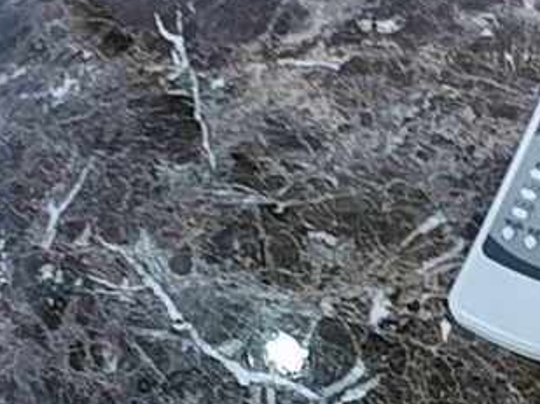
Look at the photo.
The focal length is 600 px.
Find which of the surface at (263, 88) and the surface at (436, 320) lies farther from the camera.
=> The surface at (263, 88)
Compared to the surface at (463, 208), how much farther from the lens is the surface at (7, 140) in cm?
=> 21.1 cm
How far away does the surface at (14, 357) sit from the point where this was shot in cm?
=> 35.0 cm
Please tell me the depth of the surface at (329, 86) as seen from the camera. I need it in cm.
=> 32.4 cm
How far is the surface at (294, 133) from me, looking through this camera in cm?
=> 32.0 cm
